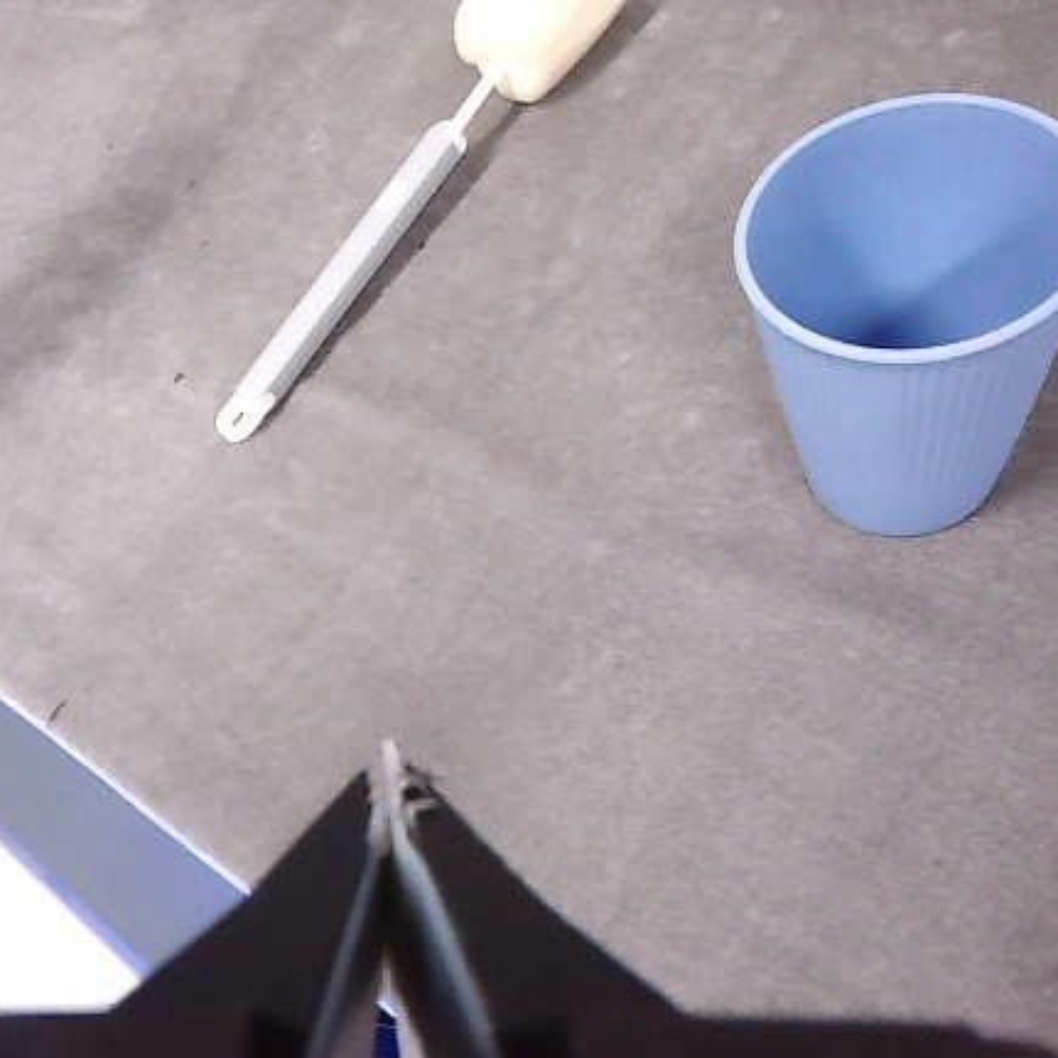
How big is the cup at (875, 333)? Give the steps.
Actual span ≈ 11.3 cm
Opposite edges: (807, 483), (983, 96)
Span in pixels = √((983 - 807)² + (483 - 96)²) = 425 px
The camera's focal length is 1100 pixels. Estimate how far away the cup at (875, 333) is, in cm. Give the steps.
Depth = focal length · actual span / span in pixels = 1100 · 11.3 / 425 = 29.2 cm
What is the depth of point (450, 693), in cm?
37.6
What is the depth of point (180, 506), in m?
0.46
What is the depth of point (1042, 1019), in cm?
27.7
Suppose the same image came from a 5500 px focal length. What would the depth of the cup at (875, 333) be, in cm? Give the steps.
Depth = focal length · actual span / span in pixels = 5500 · 11.3 / 425 = 146.2 cm
